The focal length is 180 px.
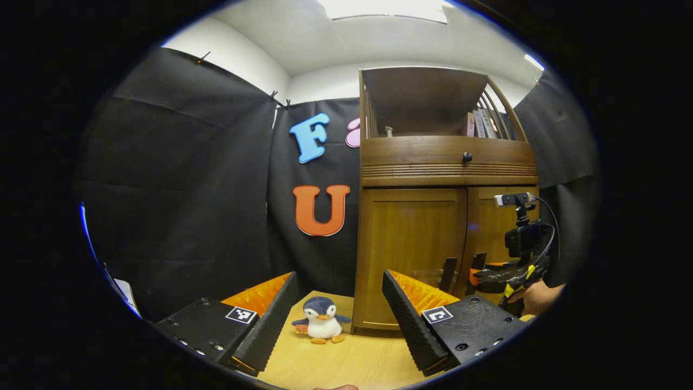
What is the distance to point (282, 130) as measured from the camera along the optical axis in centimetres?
93.7

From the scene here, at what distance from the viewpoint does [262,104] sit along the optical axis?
821mm

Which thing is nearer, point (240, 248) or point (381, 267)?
point (381, 267)

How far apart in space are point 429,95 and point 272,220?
1.08 meters

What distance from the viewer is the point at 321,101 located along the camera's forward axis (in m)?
0.97

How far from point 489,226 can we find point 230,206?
3.076 ft

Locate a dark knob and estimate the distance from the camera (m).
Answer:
[466,157], 0.329 m

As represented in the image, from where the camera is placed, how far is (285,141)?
3.058ft

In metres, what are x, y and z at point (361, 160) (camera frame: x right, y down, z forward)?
(0.043, -0.104, 0.427)

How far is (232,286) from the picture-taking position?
0.58m

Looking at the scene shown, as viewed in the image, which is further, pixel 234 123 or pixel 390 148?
pixel 234 123

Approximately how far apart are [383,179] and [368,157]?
0.244 feet

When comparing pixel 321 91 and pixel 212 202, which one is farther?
pixel 321 91

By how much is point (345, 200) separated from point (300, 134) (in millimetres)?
524

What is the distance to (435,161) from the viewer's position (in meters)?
0.37

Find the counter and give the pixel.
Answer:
(346, 357)

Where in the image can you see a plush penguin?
[321, 320]

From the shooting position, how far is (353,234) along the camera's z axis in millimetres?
845

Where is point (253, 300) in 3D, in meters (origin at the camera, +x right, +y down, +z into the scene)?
(-0.061, 0.079, 0.084)

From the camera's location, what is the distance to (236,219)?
2.236ft
